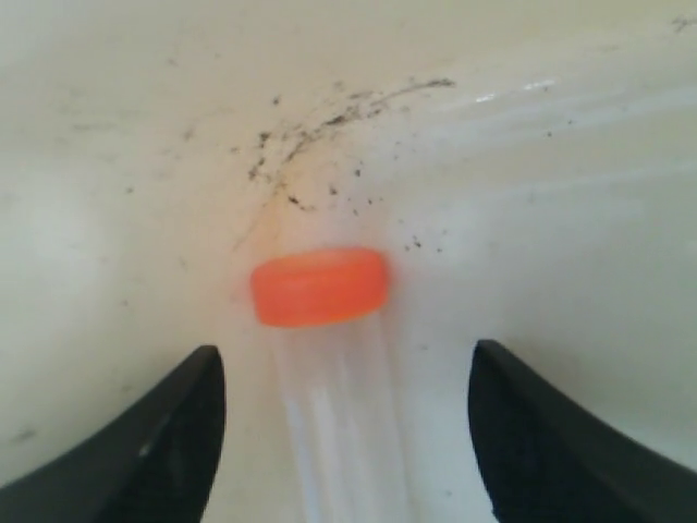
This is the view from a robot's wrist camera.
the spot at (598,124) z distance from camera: 10.9 centimeters
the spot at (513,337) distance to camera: 12.3 centimeters
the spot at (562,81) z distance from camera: 11.1 centimeters
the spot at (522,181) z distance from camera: 11.7 centimeters
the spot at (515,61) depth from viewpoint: 11.5 centimeters
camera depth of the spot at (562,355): 11.8 centimeters
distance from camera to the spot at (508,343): 12.4 centimeters
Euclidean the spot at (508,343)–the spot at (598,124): 5.1 centimeters
